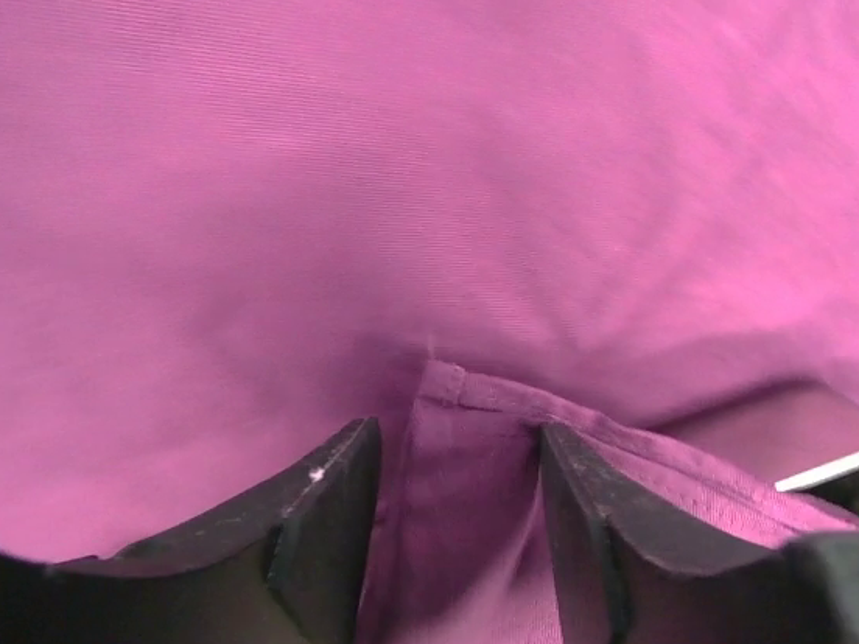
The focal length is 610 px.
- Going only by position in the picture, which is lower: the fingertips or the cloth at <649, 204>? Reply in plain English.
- The fingertips are lower in the picture.
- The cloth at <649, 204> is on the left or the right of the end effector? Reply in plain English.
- The cloth at <649, 204>? right.
